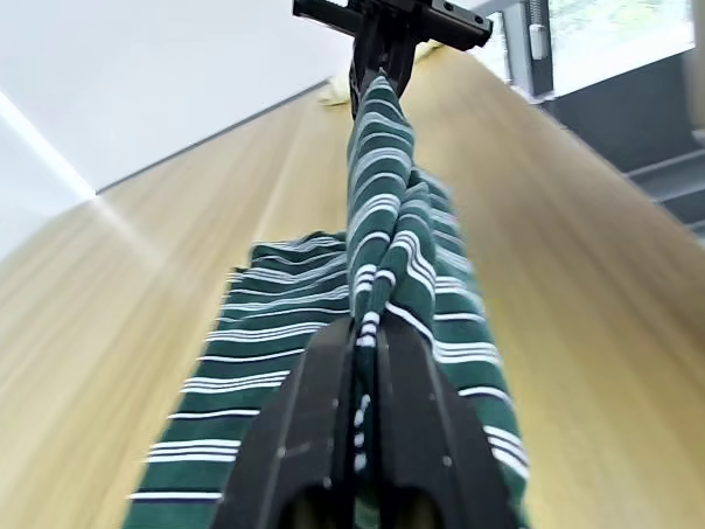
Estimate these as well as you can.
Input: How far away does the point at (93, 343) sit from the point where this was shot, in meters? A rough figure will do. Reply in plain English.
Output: The camera sees the point at (93, 343) at a depth of 0.31 meters.
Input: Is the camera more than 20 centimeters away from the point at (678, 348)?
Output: no
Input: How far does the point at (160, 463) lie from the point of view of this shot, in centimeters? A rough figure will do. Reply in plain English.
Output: The distance between the lens and the point at (160, 463) is 18 centimeters.
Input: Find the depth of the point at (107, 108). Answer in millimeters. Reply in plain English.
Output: In camera coordinates, the point at (107, 108) has a depth of 782 millimeters.
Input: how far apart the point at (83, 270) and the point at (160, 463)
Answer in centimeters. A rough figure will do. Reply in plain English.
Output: The point at (83, 270) and the point at (160, 463) are 40 centimeters apart.
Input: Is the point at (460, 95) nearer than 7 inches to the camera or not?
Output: no
